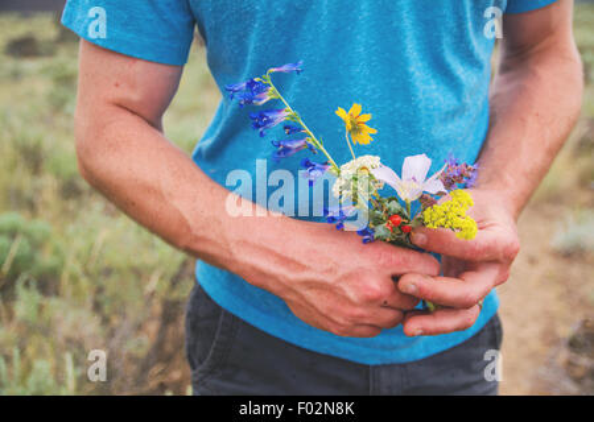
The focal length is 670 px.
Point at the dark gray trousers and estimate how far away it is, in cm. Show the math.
Pixel: (318, 373)
Edges: (186, 352), (495, 381)
Size in the image = √((495 - 186)² + (381 - 352)²) = 310 px
True size ≈ 38.3 cm
Depth = focal length · true size / size in the image = 670 · 38.3 / 310 = 82.8 cm
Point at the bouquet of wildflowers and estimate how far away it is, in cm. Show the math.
Pixel: (366, 173)
Edges: (226, 89), (474, 236)
Size in the image = √((474 - 226)² + (236 - 89)²) = 288 px
True size ≈ 25.7 cm
Depth = focal length · true size / size in the image = 670 · 25.7 / 288 = 59.8 cm
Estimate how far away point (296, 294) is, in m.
0.671
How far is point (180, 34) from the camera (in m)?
0.703
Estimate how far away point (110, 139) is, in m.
0.694
